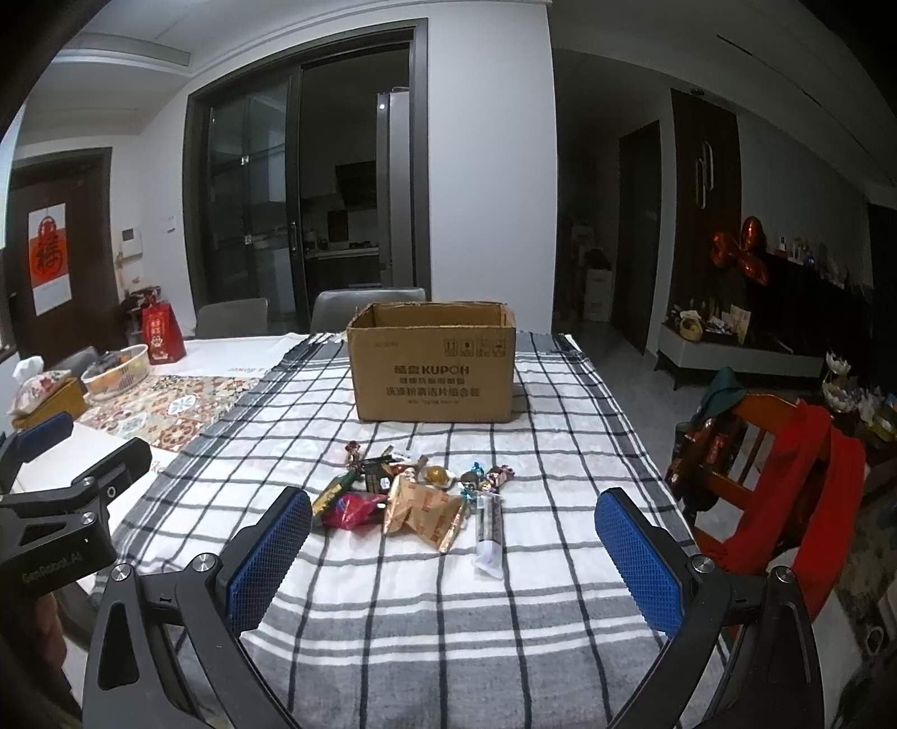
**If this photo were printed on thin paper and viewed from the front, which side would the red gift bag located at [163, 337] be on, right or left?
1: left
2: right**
1

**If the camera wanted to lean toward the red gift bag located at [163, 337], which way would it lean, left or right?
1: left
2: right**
1

